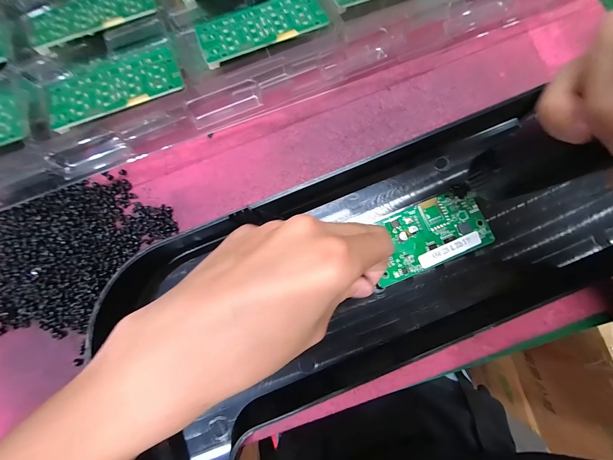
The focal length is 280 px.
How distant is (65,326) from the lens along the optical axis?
0.732 feet

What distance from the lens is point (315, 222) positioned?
0.143 m

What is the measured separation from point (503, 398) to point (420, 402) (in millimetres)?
553

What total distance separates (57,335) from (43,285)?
4.1 centimetres

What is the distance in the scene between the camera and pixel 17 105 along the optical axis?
21.7 centimetres

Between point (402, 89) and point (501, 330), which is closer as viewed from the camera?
point (501, 330)

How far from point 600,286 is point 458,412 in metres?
0.227

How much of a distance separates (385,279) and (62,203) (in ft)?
0.872

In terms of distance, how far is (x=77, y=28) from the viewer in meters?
0.217

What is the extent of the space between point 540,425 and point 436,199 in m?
0.750

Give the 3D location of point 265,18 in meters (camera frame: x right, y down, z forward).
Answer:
(-0.031, -0.161, 0.217)

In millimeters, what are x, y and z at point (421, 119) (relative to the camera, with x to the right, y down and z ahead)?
(100, -96, 246)

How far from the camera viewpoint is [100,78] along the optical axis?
213mm

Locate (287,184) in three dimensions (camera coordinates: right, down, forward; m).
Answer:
(-0.016, -0.038, 0.238)

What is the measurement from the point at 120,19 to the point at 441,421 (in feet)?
1.634

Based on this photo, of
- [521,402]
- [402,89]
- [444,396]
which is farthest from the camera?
[521,402]

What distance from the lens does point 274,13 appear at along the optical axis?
0.718ft

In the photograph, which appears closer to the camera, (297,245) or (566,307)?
(297,245)

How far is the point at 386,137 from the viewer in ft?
0.800

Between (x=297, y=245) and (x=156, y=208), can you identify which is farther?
(x=156, y=208)

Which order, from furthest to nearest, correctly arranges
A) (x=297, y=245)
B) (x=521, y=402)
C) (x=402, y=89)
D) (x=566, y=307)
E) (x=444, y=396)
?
(x=521, y=402)
(x=444, y=396)
(x=402, y=89)
(x=566, y=307)
(x=297, y=245)

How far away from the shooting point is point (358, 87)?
0.251 metres

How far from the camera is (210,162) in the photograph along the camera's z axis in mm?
246
